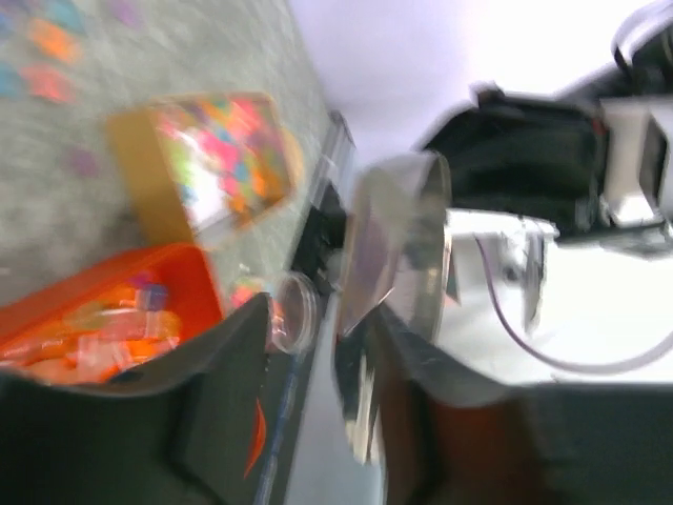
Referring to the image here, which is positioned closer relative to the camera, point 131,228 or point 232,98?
point 131,228

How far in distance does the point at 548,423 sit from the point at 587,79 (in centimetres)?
33.9

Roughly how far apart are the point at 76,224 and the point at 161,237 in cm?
5.8

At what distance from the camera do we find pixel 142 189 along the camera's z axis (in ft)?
0.99

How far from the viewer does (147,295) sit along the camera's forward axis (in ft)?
1.01

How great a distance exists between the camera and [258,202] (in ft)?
1.51

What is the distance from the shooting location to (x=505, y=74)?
72.4cm

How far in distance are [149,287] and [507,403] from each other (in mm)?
317

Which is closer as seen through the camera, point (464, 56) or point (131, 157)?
point (131, 157)

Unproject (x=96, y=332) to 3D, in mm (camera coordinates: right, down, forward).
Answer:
(-156, 51, 266)

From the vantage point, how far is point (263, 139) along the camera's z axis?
1.523 ft

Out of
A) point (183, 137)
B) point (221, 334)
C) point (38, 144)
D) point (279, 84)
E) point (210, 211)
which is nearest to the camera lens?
point (221, 334)

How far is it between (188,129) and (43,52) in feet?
0.42

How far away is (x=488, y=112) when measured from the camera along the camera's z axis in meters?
0.28

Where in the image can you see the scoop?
(405, 242)

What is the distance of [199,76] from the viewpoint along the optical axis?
1.336 ft

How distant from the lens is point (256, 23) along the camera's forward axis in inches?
20.87

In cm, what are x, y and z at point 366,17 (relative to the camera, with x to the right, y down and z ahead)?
(5.3, -39.9, 68.5)
